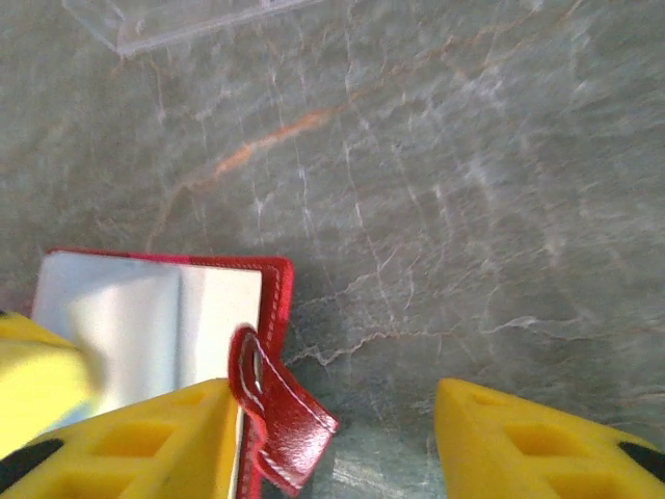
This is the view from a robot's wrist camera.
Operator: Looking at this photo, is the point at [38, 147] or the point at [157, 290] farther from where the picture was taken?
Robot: the point at [38, 147]
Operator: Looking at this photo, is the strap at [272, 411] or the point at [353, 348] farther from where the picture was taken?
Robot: the point at [353, 348]
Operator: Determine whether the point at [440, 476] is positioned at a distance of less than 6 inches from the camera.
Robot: yes
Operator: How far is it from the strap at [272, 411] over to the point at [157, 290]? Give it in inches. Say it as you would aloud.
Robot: two inches
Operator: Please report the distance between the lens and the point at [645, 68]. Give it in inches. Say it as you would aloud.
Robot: four inches
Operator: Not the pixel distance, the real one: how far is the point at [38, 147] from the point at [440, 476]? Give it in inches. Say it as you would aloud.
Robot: eleven inches
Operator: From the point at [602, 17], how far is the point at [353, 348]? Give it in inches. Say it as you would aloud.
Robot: five inches
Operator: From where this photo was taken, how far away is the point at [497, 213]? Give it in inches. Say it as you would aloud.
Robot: five inches
